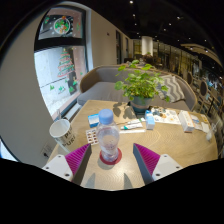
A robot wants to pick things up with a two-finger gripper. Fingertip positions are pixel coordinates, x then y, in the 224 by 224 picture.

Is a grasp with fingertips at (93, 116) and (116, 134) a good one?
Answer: Yes

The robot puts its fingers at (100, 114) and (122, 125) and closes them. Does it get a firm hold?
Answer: Yes

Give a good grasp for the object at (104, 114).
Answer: [[94, 126], [119, 124]]

